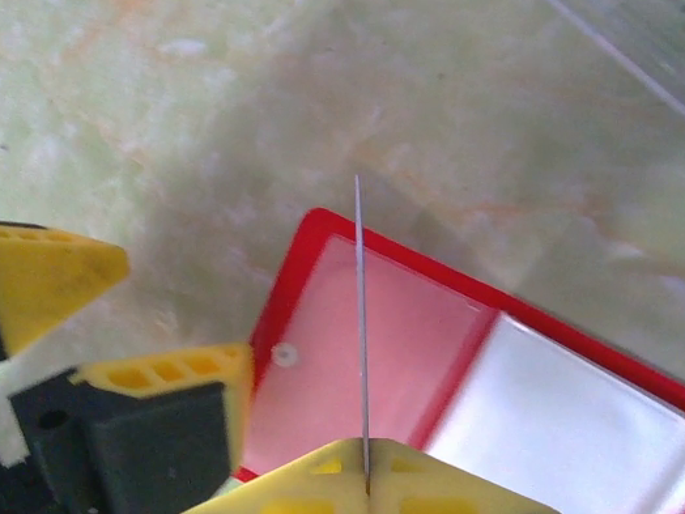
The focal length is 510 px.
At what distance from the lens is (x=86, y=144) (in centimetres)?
27.8

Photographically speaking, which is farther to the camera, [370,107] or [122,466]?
[370,107]

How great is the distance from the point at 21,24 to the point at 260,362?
256mm

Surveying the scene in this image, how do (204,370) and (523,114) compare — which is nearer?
(204,370)

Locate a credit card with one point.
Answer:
(361,331)

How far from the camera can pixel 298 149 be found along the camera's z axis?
21.7 cm

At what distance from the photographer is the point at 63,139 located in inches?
11.29

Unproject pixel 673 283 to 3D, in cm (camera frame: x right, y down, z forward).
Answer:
(10.3, 0.8, 15.4)

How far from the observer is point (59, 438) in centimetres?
11.6

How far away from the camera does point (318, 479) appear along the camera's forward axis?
75mm

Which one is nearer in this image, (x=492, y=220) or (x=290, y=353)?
(x=492, y=220)

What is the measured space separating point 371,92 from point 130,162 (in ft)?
0.442

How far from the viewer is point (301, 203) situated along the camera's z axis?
0.216m

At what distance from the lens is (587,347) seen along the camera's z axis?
0.163 metres

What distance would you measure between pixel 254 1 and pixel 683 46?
172 mm

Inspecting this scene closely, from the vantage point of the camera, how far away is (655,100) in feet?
0.519

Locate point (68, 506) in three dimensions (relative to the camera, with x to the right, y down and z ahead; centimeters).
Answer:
(-6.6, 6.0, 12.2)

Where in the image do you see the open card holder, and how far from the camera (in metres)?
[564,424], 0.164 metres

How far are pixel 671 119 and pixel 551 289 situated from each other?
6.5cm
